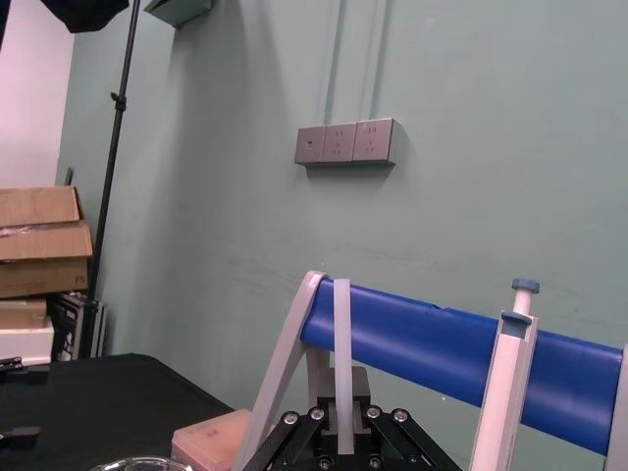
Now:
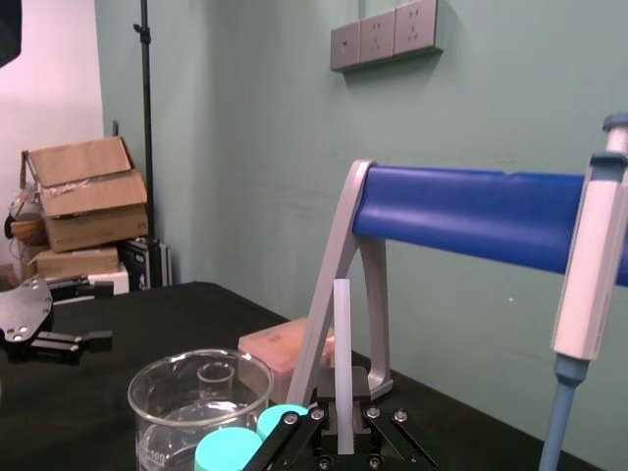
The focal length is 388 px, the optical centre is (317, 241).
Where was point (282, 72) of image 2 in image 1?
[248, 154]
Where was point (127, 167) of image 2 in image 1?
[75, 218]
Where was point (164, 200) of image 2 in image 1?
[109, 257]
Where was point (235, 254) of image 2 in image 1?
[178, 322]
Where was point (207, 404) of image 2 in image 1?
out of view
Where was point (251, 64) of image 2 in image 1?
[220, 142]
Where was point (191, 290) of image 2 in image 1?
[127, 365]
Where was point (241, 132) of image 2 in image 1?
[201, 203]
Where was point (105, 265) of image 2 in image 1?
[29, 319]
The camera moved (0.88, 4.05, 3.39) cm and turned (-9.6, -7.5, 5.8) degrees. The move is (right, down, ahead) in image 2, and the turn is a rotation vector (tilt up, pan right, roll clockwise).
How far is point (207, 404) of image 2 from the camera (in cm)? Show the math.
In image 1: out of view, so can't triangulate
Depth by eye ≈ 29.1 cm
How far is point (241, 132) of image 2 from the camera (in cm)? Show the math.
In image 1: (201, 203)
Lens distortion: small
With the camera's turn undone = (201, 203) rotated by (9.6, 7.5, -5.8) degrees = (246, 147)
Disparity in y = 147 - 132 = 15 px
Pixels from centre = 147 - 241 = -94 px
Depth = (focal length * move down - pixels from centre * move ahead) / disparity = (388 * 4.05 - (-94) * 3.39) / 15 = (1571.4 - (-318.66)) / 15 = 1890.06 / 15 = 126.0 cm
